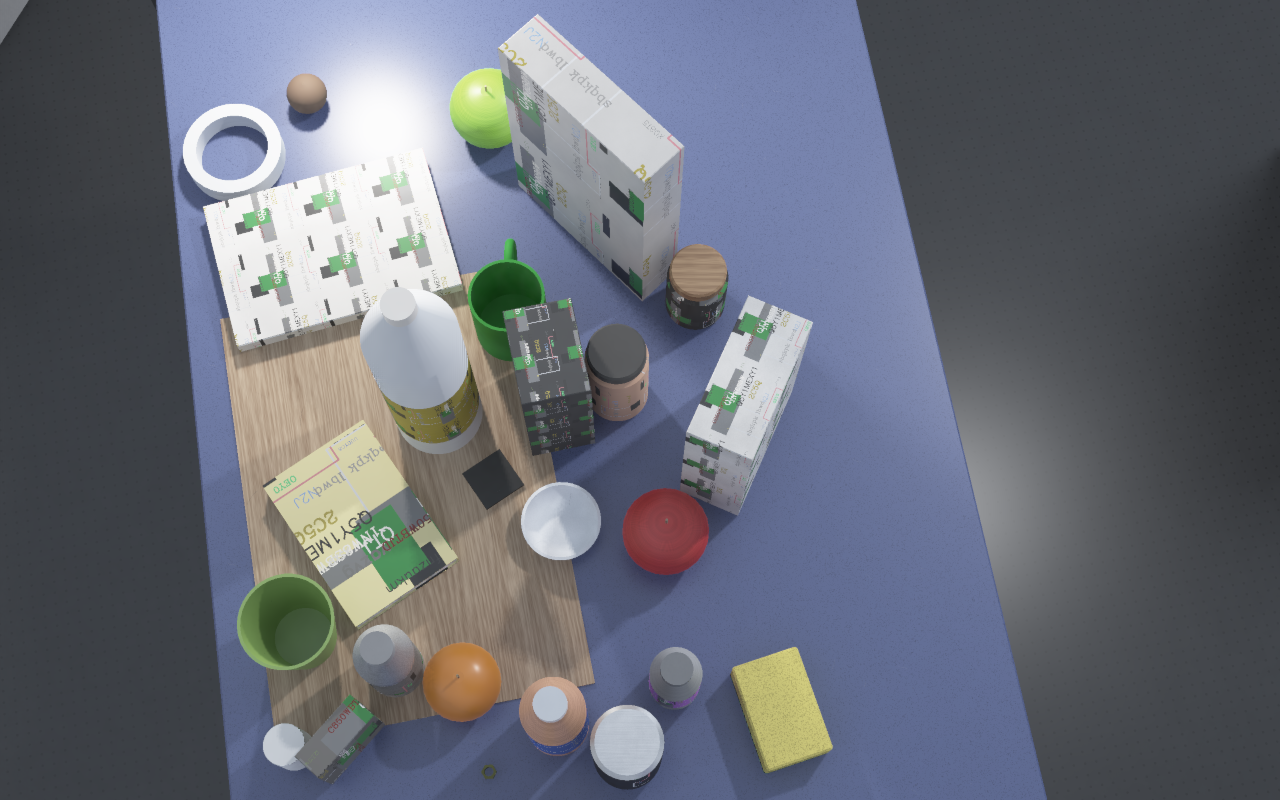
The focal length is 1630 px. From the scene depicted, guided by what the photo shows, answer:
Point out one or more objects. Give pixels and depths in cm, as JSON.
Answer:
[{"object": "bottle", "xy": [388, 660], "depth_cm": 146.0}]

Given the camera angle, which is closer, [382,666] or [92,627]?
[382,666]

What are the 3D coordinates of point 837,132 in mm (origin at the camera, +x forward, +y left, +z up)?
(1759, -213, 289)

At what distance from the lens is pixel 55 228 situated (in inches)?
107.59

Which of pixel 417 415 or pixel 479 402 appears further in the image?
pixel 479 402

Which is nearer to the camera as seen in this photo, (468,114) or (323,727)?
(323,727)

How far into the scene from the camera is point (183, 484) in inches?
102.41

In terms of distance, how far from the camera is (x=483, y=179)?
1.740 metres

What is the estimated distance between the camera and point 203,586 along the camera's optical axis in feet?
8.373

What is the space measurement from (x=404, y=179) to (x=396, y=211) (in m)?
0.037

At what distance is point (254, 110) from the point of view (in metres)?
1.737

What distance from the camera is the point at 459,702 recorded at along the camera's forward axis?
1511 mm

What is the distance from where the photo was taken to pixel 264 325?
167.0cm

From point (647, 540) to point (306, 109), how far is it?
0.601 m

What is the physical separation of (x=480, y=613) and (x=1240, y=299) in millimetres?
1642

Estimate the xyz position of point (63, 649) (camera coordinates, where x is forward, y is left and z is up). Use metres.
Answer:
(2.521, 0.891, -0.386)

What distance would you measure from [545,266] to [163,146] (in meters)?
1.317

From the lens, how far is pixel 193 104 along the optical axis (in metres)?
1.765
